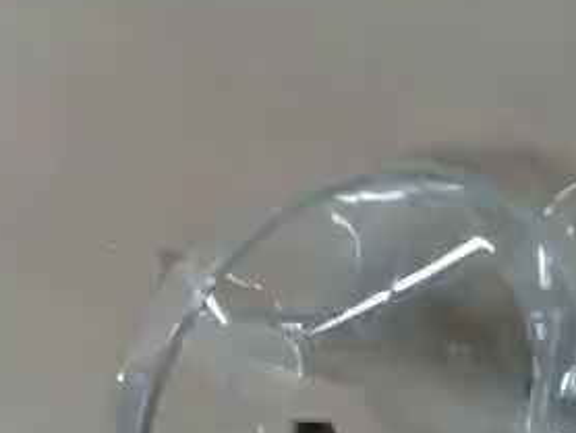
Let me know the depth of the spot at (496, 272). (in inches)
8.2 in

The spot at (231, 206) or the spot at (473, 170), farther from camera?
The spot at (231, 206)

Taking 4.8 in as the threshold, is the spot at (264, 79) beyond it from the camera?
Yes

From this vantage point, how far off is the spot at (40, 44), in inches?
10.0 in

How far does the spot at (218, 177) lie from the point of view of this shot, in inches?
9.4 in

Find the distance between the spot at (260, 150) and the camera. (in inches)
9.0 in

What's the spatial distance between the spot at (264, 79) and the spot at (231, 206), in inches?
1.6 in

